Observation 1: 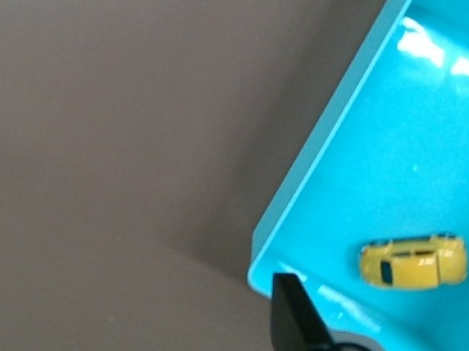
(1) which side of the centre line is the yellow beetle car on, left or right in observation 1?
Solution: Right.
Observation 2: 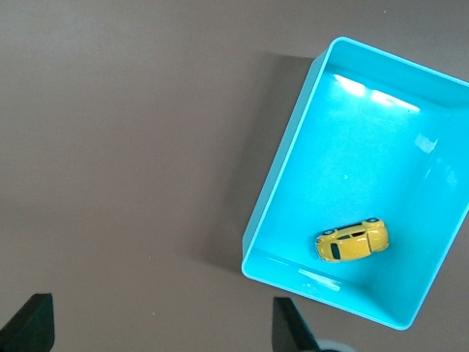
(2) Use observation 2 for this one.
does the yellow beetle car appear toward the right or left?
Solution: Right.
